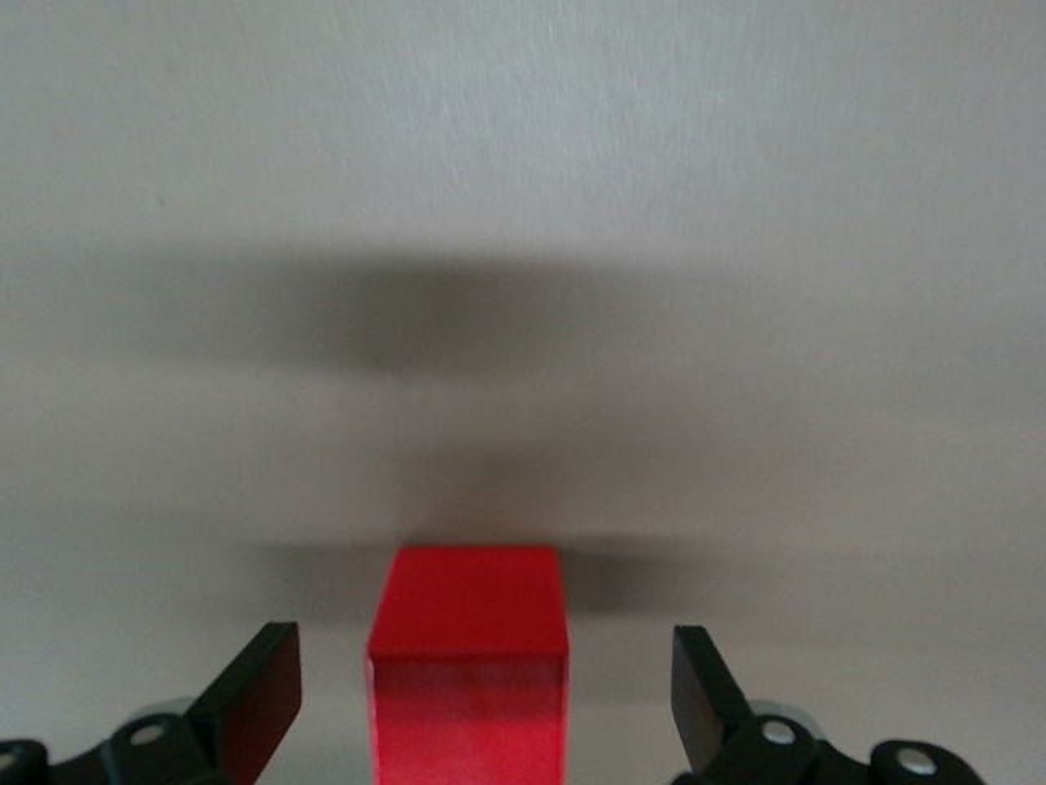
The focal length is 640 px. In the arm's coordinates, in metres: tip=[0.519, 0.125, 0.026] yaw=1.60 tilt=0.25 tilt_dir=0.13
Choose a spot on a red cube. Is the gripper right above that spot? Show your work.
Red cube: pixel (468, 653)
Spot straight below the gripper: (488, 639)
Offset right in the picture ≈ -0.004 m
Offset up in the picture ≈ 0.015 m (measured parallel to the ground, though from here the point appears below the landing spot)
Picture right, in the arm's axes = (cos(yaw), sin(yaw)) = (cos(1.60), sin(1.60)) = (-0.029, 1.000)
Picture up, in the arm's axes = (-sin(yaw), cos(yaw)) = (-1.000, -0.029)
Move = offset right * picture right + offset up * picture up = -0.004 * (-0.029, 1.000) + 0.015 * (-1.000, -0.029) = (-0.015, -0.004) m
New position = tip + move = (0.519, 0.125) + (-0.015, -0.004) = (0.504, 0.121) m
Distance to move = sqrt((-0.015)^2 + (-0.004)^2) = 0.016 m
Lined up (within 0.02 m)? 0.016 < 0.02, so yes
